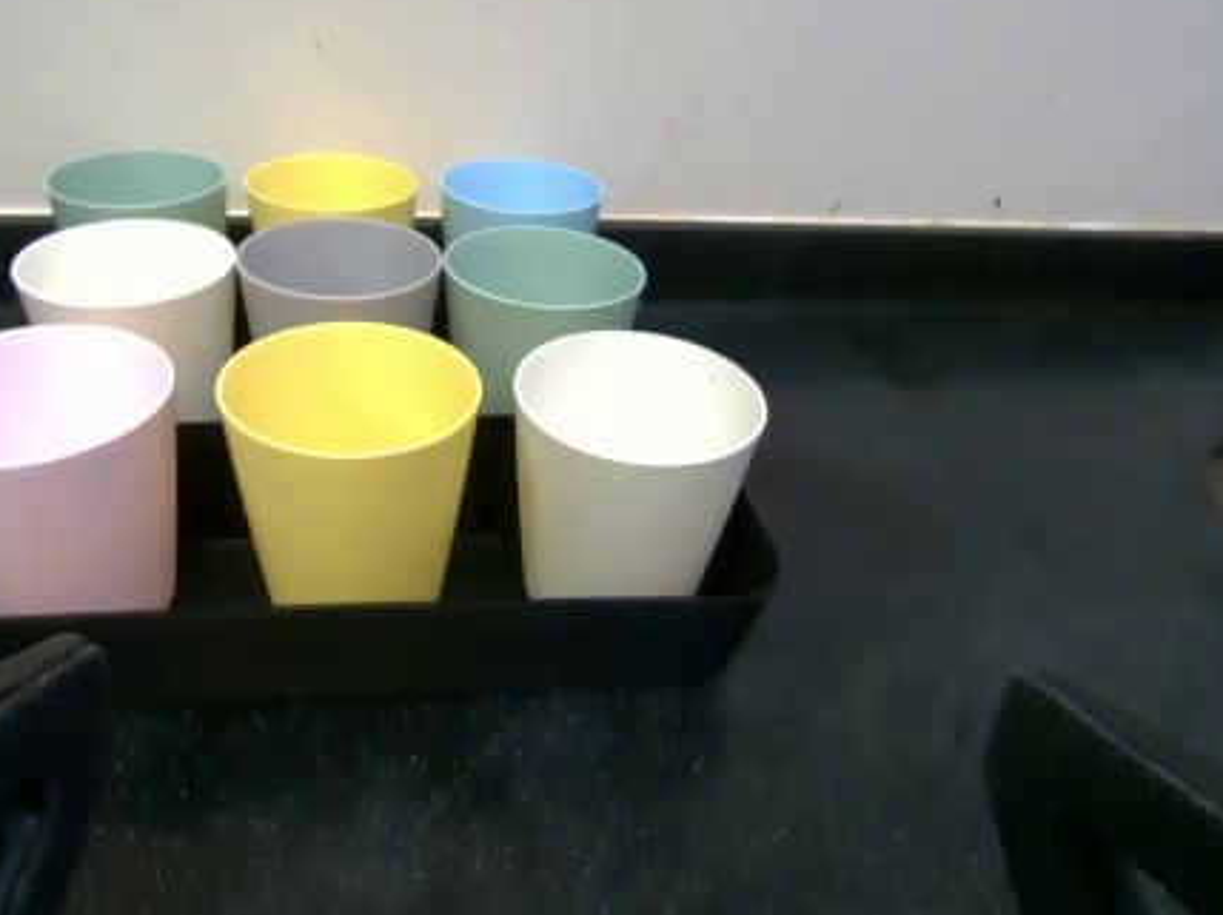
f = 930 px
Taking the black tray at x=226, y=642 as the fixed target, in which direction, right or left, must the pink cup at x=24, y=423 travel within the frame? right
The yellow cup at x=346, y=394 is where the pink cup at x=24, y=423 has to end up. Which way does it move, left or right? right
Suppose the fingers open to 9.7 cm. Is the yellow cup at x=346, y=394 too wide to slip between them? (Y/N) N
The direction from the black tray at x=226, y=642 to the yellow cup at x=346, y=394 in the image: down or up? up
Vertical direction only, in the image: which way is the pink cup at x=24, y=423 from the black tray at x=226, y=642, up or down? up
